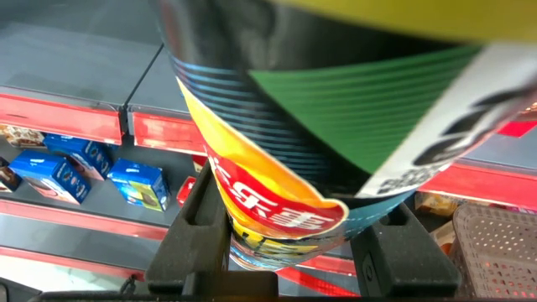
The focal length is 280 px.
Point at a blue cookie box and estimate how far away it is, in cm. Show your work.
Pixel: (36, 164)
Opposite edges: (46, 183), (63, 157)
Size in pixels = √((63 − 46)² + (183 − 157)²) = 31 px
Physical size ≈ 6.7 cm
Distance = focal length × physical size / size in pixels = 280 × 6.7 / 31 = 60.5 cm
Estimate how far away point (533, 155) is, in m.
0.304
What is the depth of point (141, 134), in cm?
32.9
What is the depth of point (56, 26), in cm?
39.7
